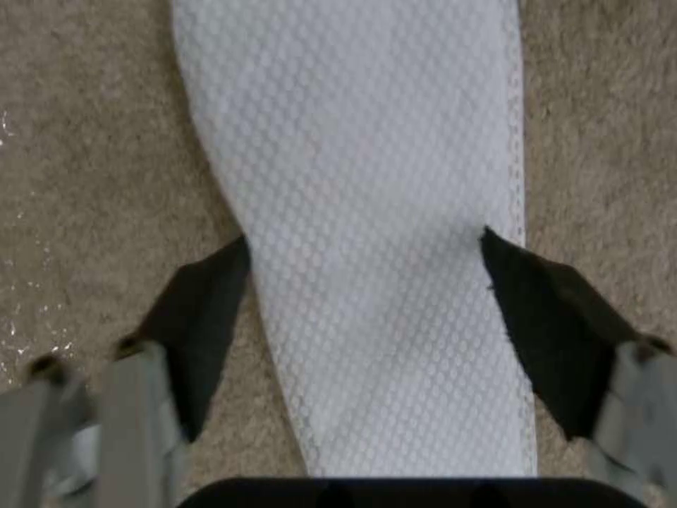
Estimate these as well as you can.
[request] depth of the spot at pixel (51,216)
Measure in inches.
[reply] It's 4.7 in away.
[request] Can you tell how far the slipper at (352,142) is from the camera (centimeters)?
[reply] The depth is 12.6 cm.
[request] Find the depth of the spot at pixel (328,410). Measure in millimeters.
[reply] It's about 138 mm away.
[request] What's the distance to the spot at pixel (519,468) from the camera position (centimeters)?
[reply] I'd say 14.9 cm.
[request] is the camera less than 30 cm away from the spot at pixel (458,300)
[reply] yes
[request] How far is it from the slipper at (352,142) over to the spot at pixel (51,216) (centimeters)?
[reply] Around 10.7 cm, point to point.
